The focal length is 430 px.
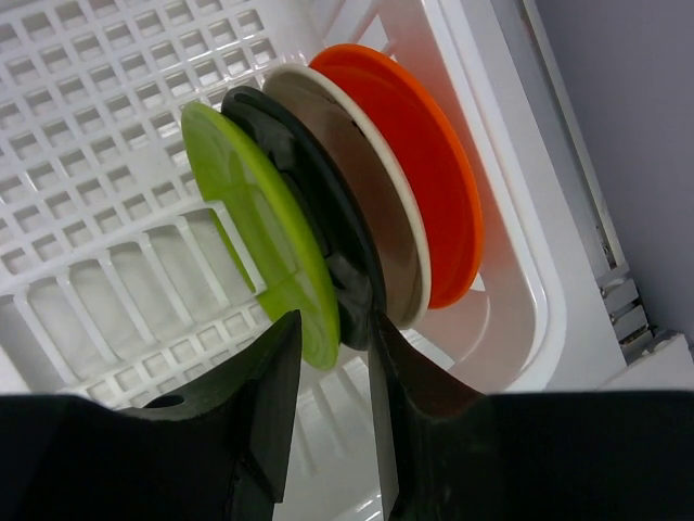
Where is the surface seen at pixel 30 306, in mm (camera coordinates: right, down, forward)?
(-209, 28, 279)

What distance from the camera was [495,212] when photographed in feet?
0.663

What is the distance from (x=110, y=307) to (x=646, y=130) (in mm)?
420

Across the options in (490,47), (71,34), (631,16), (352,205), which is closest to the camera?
(352,205)

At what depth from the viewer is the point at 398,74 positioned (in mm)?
185

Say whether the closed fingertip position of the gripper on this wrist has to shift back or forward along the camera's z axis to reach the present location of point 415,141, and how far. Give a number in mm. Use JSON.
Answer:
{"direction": "forward", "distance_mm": 38}

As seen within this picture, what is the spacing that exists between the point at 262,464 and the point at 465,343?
0.174 m

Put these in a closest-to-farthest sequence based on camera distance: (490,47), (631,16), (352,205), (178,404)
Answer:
(178,404)
(352,205)
(631,16)
(490,47)

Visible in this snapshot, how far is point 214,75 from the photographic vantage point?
293 mm

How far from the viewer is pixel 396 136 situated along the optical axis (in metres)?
0.190

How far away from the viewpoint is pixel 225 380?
8.5 centimetres

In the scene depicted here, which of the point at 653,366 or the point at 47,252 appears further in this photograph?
the point at 653,366

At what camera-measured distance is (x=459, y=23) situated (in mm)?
190

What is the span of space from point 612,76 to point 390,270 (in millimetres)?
283

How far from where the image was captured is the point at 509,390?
0.659 feet

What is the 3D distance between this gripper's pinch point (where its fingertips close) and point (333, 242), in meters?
0.041

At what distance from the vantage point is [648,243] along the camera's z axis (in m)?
0.381

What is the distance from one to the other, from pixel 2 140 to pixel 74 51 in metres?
0.072

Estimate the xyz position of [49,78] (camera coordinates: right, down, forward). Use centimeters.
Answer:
(-19.0, -11.7, 26.9)

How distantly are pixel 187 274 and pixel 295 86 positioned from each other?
161 millimetres

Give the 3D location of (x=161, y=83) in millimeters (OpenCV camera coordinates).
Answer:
(-126, -121, 284)

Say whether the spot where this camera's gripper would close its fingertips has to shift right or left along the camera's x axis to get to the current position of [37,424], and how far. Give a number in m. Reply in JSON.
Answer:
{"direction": "left", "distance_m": 0.018}

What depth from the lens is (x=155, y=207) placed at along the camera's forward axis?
289 millimetres

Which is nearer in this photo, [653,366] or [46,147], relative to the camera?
[46,147]

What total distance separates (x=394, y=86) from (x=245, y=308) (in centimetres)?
18.6

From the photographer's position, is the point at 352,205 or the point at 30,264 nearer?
the point at 352,205

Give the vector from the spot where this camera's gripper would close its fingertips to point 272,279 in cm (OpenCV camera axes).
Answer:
(-4.0, -1.0, 10.5)
